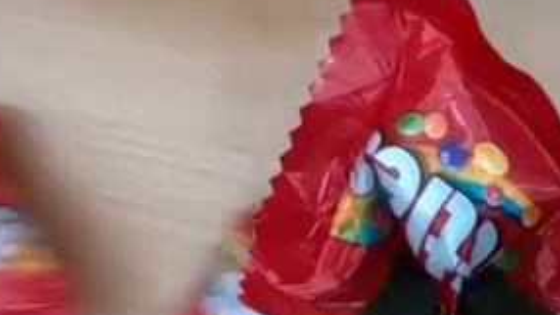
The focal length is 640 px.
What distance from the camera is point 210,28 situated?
18.7cm

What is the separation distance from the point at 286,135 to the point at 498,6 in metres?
0.069

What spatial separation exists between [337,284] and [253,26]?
10.2 cm

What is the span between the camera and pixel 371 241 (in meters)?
0.100

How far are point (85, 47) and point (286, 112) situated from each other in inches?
2.46

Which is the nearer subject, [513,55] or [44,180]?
[513,55]

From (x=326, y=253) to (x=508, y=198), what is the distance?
30mm

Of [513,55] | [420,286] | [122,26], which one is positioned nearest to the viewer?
[420,286]

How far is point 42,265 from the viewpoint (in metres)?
0.178

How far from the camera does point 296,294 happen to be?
10.4 cm

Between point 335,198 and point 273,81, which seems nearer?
point 335,198

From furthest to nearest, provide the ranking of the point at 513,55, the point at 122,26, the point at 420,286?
the point at 122,26, the point at 513,55, the point at 420,286

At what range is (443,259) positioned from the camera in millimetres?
91

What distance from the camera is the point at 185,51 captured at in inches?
7.42

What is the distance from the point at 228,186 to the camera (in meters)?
0.185

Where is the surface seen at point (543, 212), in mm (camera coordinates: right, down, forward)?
(41, 9, 93)

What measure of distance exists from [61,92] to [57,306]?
2.42 inches

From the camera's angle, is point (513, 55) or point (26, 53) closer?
point (513, 55)

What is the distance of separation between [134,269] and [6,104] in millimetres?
61

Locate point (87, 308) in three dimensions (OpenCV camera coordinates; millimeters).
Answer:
(-55, 44, 193)

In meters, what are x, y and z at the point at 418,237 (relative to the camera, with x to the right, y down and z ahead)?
(0.021, 0.012, 0.094)

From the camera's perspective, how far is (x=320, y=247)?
103 millimetres

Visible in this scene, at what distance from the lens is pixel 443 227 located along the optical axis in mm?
91
